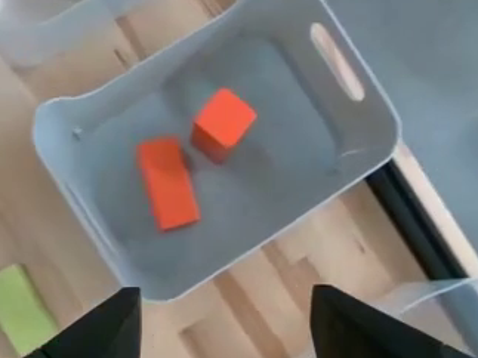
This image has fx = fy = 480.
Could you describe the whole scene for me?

A grey plastic bin holding two orange-red blocks sits on a wooden surface, with parts of other pale containers at the edges of the view. A light green object lies on the wood at the lower left. Two dark gripper fingers reach in from the bottom of the picture.

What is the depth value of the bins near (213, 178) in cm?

37 centimetres, roughly.

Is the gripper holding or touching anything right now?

No, it looks empty.

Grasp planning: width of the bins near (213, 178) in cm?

My estimate is 21 centimetres.

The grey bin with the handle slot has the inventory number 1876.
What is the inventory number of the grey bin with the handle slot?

1876

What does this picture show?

It shows a view from above of a grey bin with two orange-red blocks inside, resting on a wooden surface in front of a dark gripper.

